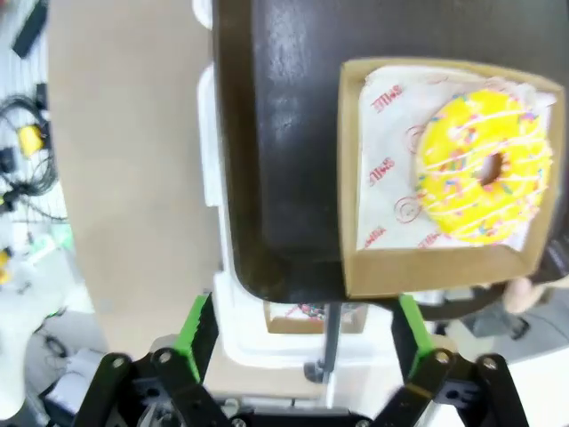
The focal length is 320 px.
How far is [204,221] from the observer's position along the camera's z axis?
43.9 centimetres

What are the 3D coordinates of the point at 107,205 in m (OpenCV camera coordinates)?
(-0.267, -0.023, 0.433)

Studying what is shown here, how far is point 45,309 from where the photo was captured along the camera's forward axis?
1.707ft

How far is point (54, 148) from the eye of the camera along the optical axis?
0.396m

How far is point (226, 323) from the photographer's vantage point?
48.1 cm

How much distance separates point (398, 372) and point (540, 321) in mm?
1191

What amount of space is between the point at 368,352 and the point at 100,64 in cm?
60.8

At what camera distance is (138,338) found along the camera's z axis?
0.534 m

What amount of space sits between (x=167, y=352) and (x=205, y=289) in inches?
15.79

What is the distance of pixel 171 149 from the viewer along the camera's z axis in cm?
40.1

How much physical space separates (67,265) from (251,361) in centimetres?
46.2

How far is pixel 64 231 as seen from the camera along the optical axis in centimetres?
60.6

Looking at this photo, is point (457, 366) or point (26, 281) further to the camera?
point (26, 281)

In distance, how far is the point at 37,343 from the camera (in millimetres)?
1742

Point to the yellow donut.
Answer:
(480, 168)

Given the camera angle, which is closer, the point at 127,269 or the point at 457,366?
the point at 457,366

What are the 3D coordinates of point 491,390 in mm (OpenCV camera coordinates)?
(62, 51, 74)
